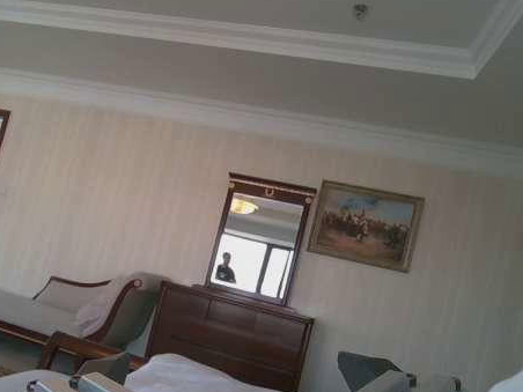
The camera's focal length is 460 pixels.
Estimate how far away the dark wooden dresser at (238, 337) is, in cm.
326.2
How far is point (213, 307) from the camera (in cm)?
325.6
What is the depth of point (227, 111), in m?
3.85
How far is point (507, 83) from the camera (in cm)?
256.3
